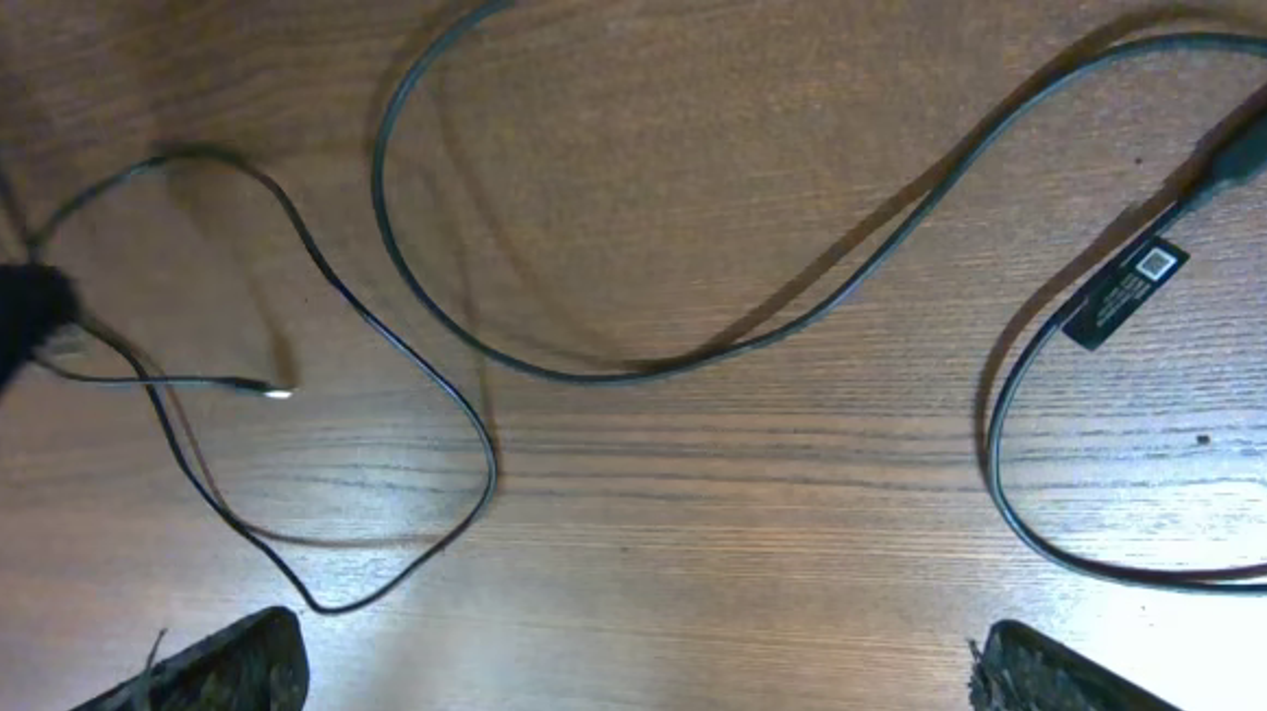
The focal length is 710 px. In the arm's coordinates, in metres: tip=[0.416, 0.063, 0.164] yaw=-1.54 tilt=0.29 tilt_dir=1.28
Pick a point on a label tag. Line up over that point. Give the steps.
Label tag: at (1121, 286)
Where the gripper would land: (783, 337)
Error right in the picture ~ 0.099 m
Error up in the picture ~ 0.025 m
Picture right, in the arm's axes = (cos(yaw), sin(yaw)) = (cos(-1.54), sin(-1.54)) = (0.031, -1.000)
Picture up, in the arm's axes = (-sin(yaw), cos(yaw)) = (1.000, 0.031)
Move = error right * picture right + error up * picture up = 0.099 * (0.031, -1.000) + 0.025 * (1.000, 0.031) = (0.028, -0.098) m
Goal = tip + move = (0.416, 0.063) + (0.028, -0.098) = (0.444, -0.035) m
Length of the move = sqrt(0.028**2 + (-0.098)**2) = 0.102 m
Lined up before moving (within 0.02 m)? 0.102 >= 0.02, so no
